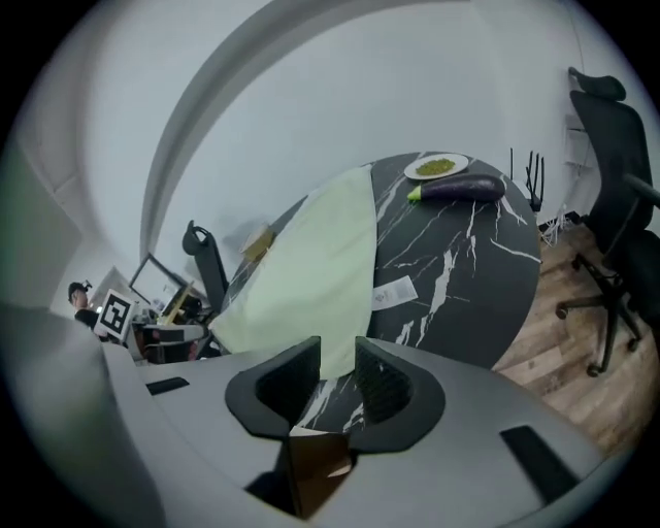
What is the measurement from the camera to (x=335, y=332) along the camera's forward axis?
0.18 meters

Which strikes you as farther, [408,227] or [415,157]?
[415,157]

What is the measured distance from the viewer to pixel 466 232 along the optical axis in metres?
0.17

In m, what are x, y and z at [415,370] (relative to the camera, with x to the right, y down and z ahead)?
(0.038, 0.052, 0.062)

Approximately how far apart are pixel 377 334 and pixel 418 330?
1.62 inches

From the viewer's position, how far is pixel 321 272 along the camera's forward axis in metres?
0.26

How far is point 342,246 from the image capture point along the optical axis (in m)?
0.28

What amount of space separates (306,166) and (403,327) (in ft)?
2.62

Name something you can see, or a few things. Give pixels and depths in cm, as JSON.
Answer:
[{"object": "paper slip", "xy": [394, 293], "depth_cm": 17.4}, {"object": "dark eggplant", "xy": [458, 188], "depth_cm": 19.7}]

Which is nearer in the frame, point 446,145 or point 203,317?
point 446,145

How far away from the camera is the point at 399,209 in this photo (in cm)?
27.5

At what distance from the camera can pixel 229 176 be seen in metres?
0.74

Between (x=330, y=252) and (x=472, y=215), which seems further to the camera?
(x=330, y=252)

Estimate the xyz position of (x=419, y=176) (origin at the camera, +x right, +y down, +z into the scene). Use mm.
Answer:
(193, -199, 308)

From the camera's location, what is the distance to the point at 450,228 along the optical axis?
18.9cm

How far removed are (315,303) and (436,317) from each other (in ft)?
0.51

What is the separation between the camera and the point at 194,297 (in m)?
1.78

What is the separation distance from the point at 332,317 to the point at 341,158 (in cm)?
71.8
